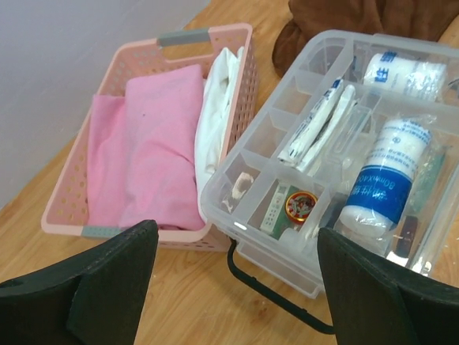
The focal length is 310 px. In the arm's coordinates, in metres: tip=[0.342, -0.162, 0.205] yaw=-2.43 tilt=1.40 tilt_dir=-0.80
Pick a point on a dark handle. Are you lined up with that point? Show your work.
Dark handle: at (297, 312)
Going straight down, the gripper lands at: (298, 302)
Offset right in the image ≈ -0.002 m
Offset up in the image ≈ -0.009 m
Image right, in the arm's axes = (cos(yaw), sin(yaw)) = (cos(-2.43), sin(-2.43)) = (-0.757, -0.653)
Image up, in the arm's axes = (-sin(yaw), cos(yaw)) = (0.653, -0.757)
Move = offset right * image right + offset up * image up = -0.002 * (-0.757, -0.653) + (-0.009) * (0.653, -0.757) = (-0.004, 0.008) m
Goal = tip + move = (0.342, -0.162) + (-0.004, 0.008) = (0.338, -0.154) m
Length of the move = sqrt((-0.004)^2 + 0.008^2) = 0.009 m
Lined up (within 0.02 m)? 0.009 < 0.02, so yes
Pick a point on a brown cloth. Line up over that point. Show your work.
Brown cloth: at (415, 19)
Going straight down, the gripper lands at: (298, 302)
Offset right in the image ≈ 0.186 m
Offset up in the image ≈ 0.351 m
Image right, in the arm's axes = (cos(yaw), sin(yaw)) = (cos(-2.43), sin(-2.43)) = (-0.757, -0.653)
Image up, in the arm's axes = (-sin(yaw), cos(yaw)) = (0.653, -0.757)
Move = offset right * image right + offset up * image up = 0.186 * (-0.757, -0.653) + 0.351 * (0.653, -0.757) = (0.088, -0.387) m
Goal = tip + move = (0.342, -0.162) + (0.088, -0.387) = (0.430, -0.549) m
Length of the move = sqrt(0.088^2 + (-0.387)^2) = 0.397 m
Lined up before moving (within 0.02 m)? 0.397 >= 0.02, so no
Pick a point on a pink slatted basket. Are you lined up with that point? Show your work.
Pink slatted basket: at (141, 58)
Going straight down, the gripper lands at: (298, 302)
Offset right in the image ≈ -0.196 m
Offset up in the image ≈ 0.342 m
Image right, in the arm's axes = (cos(yaw), sin(yaw)) = (cos(-2.43), sin(-2.43)) = (-0.757, -0.653)
Image up, in the arm's axes = (-sin(yaw), cos(yaw)) = (0.653, -0.757)
Move = offset right * image right + offset up * image up = -0.196 * (-0.757, -0.653) + 0.342 * (0.653, -0.757) = (0.372, -0.131) m
Goal = tip + move = (0.342, -0.162) + (0.372, -0.131) = (0.714, -0.293) m
Length of the move = sqrt(0.372^2 + (-0.131)^2) = 0.394 m
Lined up (within 0.02 m)? 0.394 >= 0.02, so no
